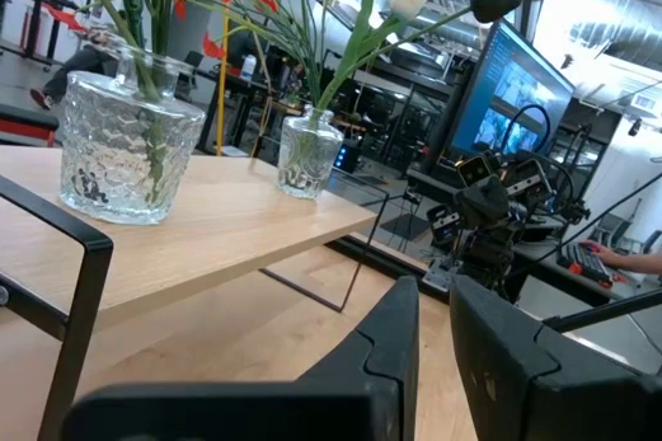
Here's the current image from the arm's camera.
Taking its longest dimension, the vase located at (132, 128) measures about 10.4 centimetres.
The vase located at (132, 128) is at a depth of 24.1 centimetres.
